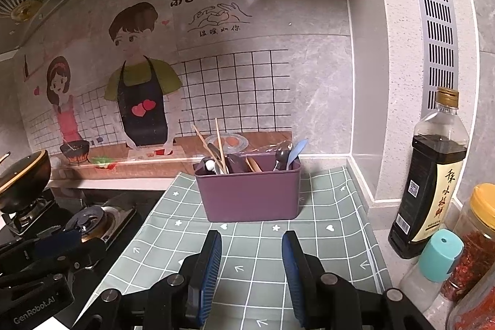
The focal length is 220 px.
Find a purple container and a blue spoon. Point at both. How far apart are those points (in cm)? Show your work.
Purple container: pixel (267, 195), depth ~ 39.3 cm
Blue spoon: pixel (298, 149), depth ~ 40.7 cm
Difference in the image plane ~ 10.2 cm
Depth difference = 40.7 - 39.3 = 1.4 cm
Distance = sqrt(difference in the image plane**2 + depth difference**2) = sqrt(10.2**2 + 1.4**2) = 10.3 cm
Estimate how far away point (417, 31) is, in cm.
20.1
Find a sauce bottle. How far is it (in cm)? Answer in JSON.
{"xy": [441, 139], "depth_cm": 21.6}
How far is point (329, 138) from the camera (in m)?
0.510
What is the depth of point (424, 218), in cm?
24.6
